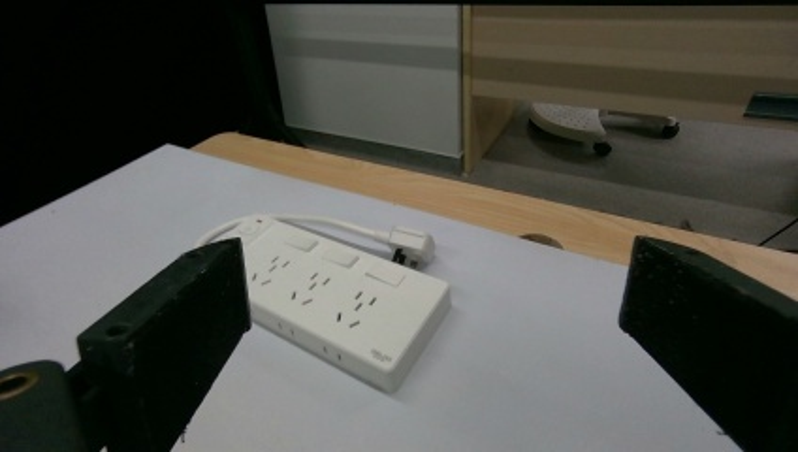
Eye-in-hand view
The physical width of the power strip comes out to 9 cm.
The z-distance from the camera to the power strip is 30 cm.
